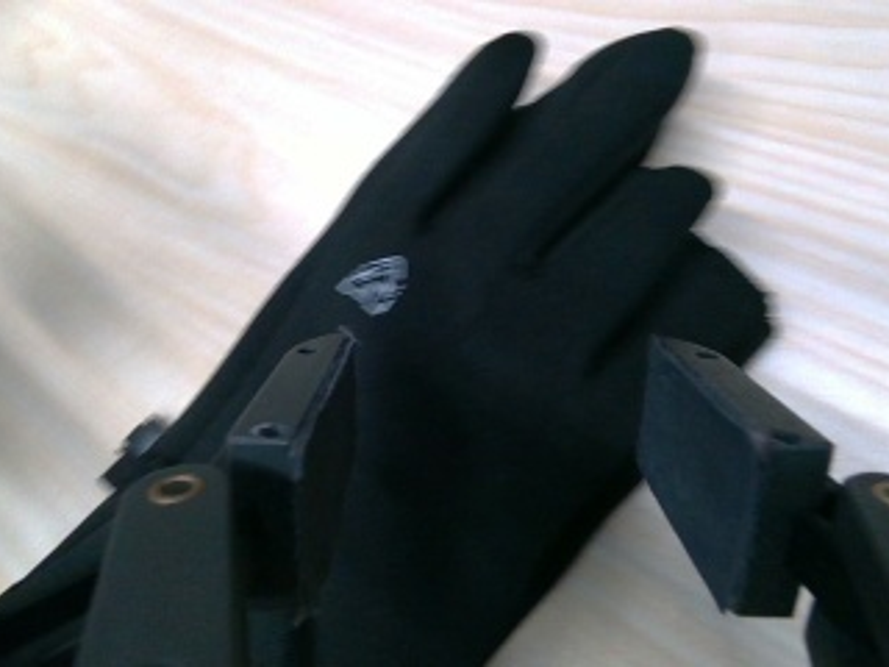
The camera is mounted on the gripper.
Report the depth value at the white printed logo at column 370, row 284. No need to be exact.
Approximately 0.16 m.
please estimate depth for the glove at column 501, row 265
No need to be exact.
The depth is 0.15 m.
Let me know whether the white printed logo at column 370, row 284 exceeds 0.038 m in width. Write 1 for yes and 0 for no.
0
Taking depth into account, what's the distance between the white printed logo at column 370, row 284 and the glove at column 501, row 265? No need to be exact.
0.03 m
